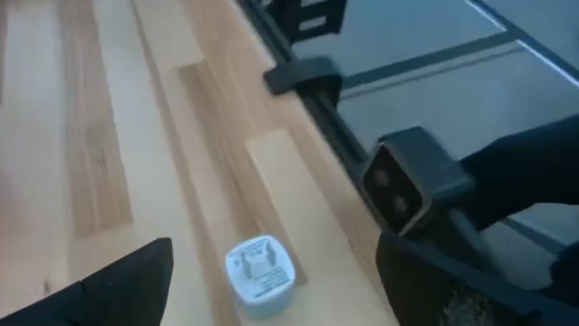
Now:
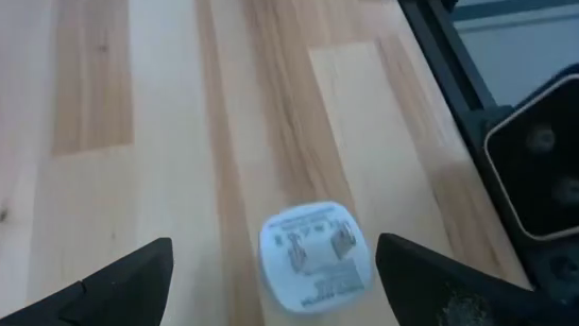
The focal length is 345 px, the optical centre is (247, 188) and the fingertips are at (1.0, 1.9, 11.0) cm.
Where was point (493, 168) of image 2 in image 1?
[369, 198]
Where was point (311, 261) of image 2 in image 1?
[257, 271]
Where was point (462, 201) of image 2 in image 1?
[358, 224]
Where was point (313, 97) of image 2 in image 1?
[252, 172]
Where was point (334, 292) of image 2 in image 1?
[273, 286]
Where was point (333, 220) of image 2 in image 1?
[266, 245]
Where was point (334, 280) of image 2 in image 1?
[272, 280]
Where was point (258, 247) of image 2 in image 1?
[226, 269]
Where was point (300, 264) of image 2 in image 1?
[251, 274]
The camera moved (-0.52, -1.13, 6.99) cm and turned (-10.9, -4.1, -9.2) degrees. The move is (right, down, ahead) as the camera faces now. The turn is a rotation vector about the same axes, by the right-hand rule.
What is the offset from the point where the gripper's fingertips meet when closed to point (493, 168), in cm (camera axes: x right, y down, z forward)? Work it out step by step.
Same point in image 1: (369, 198)
Lens distortion: small
Without the rotation = (369, 198) rotated by (10.9, 4.1, 9.2) degrees = (401, 154)
Shift in x = 401 - 493 = -92 px
Pixels from centre = 401 - 247 = 154 px
Depth = (focal length * move right - pixels from centre * move ahead) / shift = (345 * (-0.52) - 154 * 6.99) / (-92) = (-179.4 - 1076.46) / (-92) = -1255.86 / (-92) = 13.7 cm
Right of the camera = (x - centre x) * depth / focal length = (493 - 247) * 13.7 / 345 = 9.8 cm
Down from the camera = (y - centre y) * depth / focal length = (168 - 188) * 13.7 / 345 = -0.8 cm
Offset = (right, down, depth) - fingertips = (9.8, -0.8, 13.7) - (1.0, 1.9, 11.0) = (8.8, -2.7, 2.7) cm
Would closing now pinch that exact spot? no
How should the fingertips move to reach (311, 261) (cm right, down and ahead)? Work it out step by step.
Same point in image 1: (257, 271)
Lens distortion: small
Without the rotation = (257, 271) rotated by (10.9, 4.1, 9.2) degrees = (273, 207)
Shift in y = 207 - 261 = -54 px
Pixels from centre = 207 - 188 = 19 px
Depth = (focal length * move down - pixels from centre * move ahead) / shift = (345 * (-1.13) - 19 * 6.99) / (-54) = (-389.85 - 132.81) / (-54) = -522.66 / (-54) = 9.7 cm
Right of the camera = (x - centre x) * depth / focal length = (311 - 247) * 9.7 / 345 = 1.8 cm
Down from the camera = (y - centre y) * depth / focal length = (261 - 188) * 9.7 / 345 = 2.1 cm
Offset = (right, down, depth) - fingertips = (1.8, 2.1, 9.7) - (1.0, 1.9, 11.0) = (0.8, 0.2, -1.3) cm
Would closing now pinch that exact spot? yes
